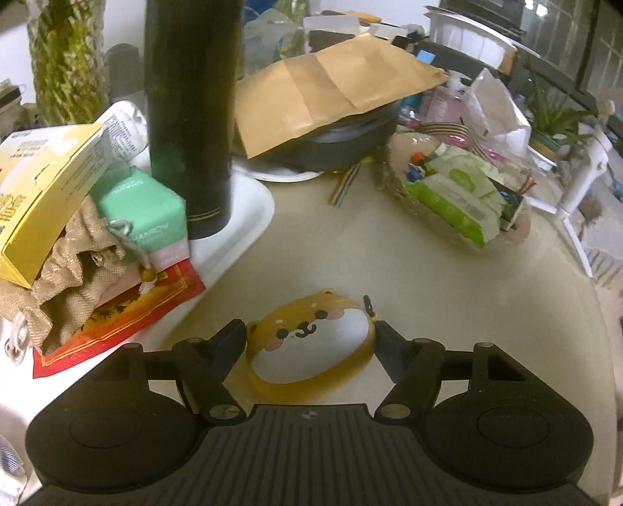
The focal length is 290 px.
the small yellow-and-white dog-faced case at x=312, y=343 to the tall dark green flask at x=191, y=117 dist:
15.0 cm
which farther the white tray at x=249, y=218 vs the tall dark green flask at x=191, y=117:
The white tray
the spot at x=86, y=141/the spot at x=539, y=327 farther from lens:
The spot at x=539, y=327
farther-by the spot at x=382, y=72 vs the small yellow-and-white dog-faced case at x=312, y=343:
11.4 cm
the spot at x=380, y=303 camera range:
20.9 cm
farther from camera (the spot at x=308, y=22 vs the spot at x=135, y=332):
The spot at x=308, y=22
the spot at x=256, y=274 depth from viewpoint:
21.0 cm
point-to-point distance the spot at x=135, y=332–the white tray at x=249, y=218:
12.7 cm
